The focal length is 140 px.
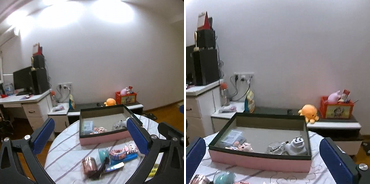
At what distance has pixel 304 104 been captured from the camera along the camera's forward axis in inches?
57.60

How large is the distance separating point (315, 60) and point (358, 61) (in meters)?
0.501

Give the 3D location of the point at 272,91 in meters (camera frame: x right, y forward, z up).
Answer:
(-0.064, 1.469, 0.007)

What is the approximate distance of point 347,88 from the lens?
1361mm

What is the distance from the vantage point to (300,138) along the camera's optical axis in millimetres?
359

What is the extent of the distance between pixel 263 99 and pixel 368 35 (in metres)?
1.427

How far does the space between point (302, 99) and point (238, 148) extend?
117.3 cm

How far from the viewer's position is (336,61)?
4.279ft

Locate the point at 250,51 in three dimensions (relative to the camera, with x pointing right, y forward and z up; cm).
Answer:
(-28.4, 138.4, 43.4)

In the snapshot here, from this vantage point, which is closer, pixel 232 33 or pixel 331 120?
pixel 331 120

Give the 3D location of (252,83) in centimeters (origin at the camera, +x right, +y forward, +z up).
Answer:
(-27.6, 147.2, 9.7)

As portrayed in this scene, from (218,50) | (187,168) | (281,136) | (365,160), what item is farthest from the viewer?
(218,50)

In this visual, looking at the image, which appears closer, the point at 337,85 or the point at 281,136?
the point at 281,136

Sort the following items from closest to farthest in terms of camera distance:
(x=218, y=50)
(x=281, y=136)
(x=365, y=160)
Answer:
(x=281, y=136) < (x=365, y=160) < (x=218, y=50)

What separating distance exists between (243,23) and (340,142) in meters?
1.527

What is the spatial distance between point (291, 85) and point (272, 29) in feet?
1.992

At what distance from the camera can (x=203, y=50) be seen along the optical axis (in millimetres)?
1123

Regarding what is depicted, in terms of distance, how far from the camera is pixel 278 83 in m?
1.439

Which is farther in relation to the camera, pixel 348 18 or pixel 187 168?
pixel 348 18

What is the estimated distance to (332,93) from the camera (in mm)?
1272

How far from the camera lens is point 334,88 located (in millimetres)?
1379

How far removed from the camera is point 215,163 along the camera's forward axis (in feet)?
1.040

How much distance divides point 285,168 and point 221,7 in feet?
5.480
